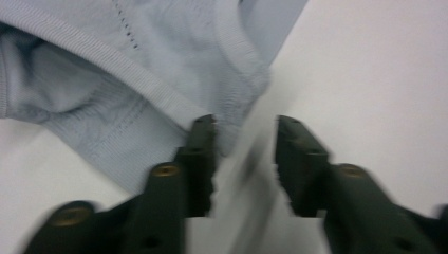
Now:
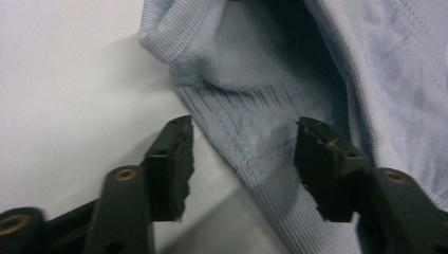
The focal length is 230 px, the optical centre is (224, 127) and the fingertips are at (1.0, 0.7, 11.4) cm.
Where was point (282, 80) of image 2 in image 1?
[102, 82]
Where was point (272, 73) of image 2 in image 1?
[92, 81]
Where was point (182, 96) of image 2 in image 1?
[51, 129]
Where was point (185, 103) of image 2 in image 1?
[56, 132]
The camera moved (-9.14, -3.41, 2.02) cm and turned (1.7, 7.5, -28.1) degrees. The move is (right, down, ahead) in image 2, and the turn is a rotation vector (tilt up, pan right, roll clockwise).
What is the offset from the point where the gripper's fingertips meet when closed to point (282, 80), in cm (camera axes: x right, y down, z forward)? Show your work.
Match in image 1: (102, 82)
Lens distortion: small
Corrected for the turn = (102, 82) rotated by (-1.7, -7.5, 28.1) degrees = (101, 23)
Shift in x = 101 - 282 = -181 px
Pixels from centre = 101 - 224 = -123 px
Depth = (focal length * move right - pixels from centre * move ahead) / shift = (230 * (-9.14) - (-123) * 2.02) / (-181) = (-2102.2 - (-248.46)) / (-181) = -1853.74 / (-181) = 10.2 cm
Right of the camera = (x - centre x) * depth / focal length = (282 - 224) * 10.2 / 230 = 2.6 cm
Down from the camera = (y - centre y) * depth / focal length = (80 - 127) * 10.2 / 230 = -2.1 cm
From the fingertips = (right, down, depth) - fingertips = (2.6, -2.1, 10.2) - (1.0, 0.7, 11.4) = (1.6, -2.8, -1.2) cm
Between the fingers? no
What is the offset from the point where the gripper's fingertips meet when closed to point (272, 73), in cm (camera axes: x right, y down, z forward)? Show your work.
Match in image 1: (92, 81)
Lens distortion: small
Corrected for the turn = (92, 81) rotated by (-1.7, -7.5, 28.1) degrees = (91, 16)
Shift in x = 91 - 272 = -181 px
Pixels from centre = 91 - 224 = -133 px
Depth = (focal length * move right - pixels from centre * move ahead) / shift = (230 * (-9.14) - (-133) * 2.02) / (-181) = (-2102.2 - (-268.66)) / (-181) = -1833.54 / (-181) = 10.1 cm
Right of the camera = (x - centre x) * depth / focal length = (272 - 224) * 10.1 / 230 = 2.1 cm
Down from the camera = (y - centre y) * depth / focal length = (73 - 127) * 10.1 / 230 = -2.4 cm
From the fingertips = (right, down, depth) - fingertips = (2.1, -2.4, 10.1) - (1.0, 0.7, 11.4) = (1.1, -3.1, -1.3) cm
Between the fingers? no
